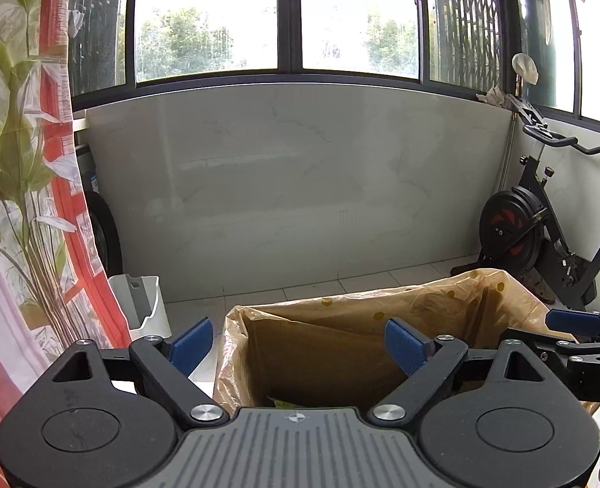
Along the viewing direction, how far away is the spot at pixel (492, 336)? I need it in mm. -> 291 millimeters
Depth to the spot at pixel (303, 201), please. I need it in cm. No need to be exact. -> 142 centimeters
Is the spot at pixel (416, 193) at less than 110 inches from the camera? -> yes
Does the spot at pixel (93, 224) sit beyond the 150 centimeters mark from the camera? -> no
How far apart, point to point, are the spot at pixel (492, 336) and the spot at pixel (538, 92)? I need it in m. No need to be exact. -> 1.98 meters
